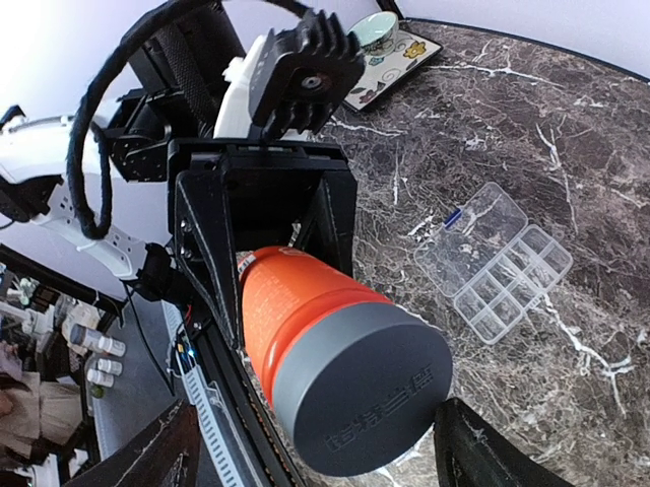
(1) The grey cap near (x=362, y=385) — how much sideways and how much up or down to line up (inches)? Positive means right and down.
Solution: [+0.4, -0.9]
(2) Is the lid near (x=483, y=225) right of the gripper or left of it?
Solution: right
(3) find the forward offset of the lid near (x=483, y=225) from the fingertips along the gripper's axis
[inches]
Solution: 11.3
